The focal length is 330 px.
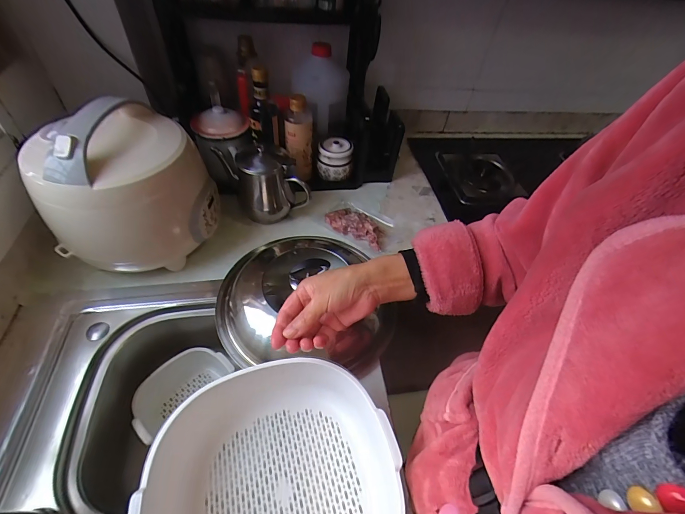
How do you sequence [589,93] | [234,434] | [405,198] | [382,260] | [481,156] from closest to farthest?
[382,260] → [234,434] → [405,198] → [481,156] → [589,93]

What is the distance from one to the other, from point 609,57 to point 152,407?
1.49 meters

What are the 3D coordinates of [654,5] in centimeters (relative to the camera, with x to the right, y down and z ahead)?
(88.9, -71.6, 94.0)

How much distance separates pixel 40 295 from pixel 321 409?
1.684 ft

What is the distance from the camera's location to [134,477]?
1.659 ft

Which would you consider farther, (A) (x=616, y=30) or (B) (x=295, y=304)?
(A) (x=616, y=30)

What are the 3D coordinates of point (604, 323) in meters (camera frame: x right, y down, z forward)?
(0.122, 0.031, 0.153)

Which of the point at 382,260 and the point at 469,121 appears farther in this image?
the point at 469,121

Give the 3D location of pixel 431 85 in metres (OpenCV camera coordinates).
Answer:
(0.248, -0.479, 0.917)

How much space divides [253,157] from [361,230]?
25.9 centimetres

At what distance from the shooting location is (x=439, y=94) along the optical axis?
37.31 inches

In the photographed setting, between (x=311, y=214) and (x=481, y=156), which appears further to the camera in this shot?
(x=481, y=156)

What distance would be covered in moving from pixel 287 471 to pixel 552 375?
14.62 inches

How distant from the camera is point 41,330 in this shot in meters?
0.53

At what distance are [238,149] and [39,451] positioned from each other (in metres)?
0.57

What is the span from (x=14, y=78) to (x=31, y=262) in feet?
1.02

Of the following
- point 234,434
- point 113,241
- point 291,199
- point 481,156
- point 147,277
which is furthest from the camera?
point 481,156

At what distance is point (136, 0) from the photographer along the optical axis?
2.217ft

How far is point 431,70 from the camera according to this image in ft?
2.87

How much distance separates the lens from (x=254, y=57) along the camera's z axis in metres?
0.77

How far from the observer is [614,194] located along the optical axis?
183mm

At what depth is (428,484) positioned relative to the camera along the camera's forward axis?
1.027 feet

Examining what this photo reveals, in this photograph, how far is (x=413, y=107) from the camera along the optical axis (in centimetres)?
95.5
